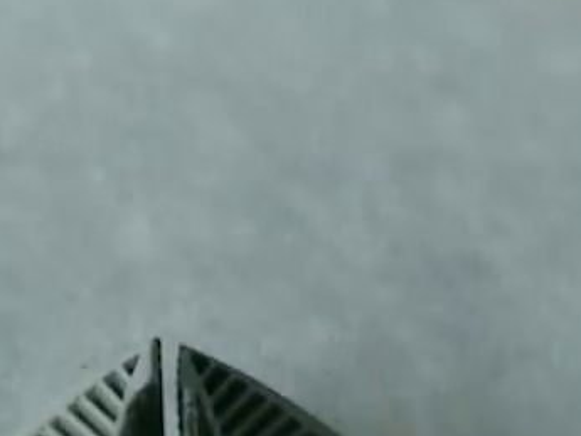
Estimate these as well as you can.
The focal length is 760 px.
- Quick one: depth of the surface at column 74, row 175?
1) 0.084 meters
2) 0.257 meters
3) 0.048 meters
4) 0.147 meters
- 2
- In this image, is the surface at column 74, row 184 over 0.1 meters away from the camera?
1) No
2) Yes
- 2
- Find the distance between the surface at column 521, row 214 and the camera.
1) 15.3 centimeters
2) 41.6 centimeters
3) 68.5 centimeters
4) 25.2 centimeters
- 4
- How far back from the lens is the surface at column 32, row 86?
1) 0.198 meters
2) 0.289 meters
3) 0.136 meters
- 2
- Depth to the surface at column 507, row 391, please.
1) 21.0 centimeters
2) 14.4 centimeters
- 1
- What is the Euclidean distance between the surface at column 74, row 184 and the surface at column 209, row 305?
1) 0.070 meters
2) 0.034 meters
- 1
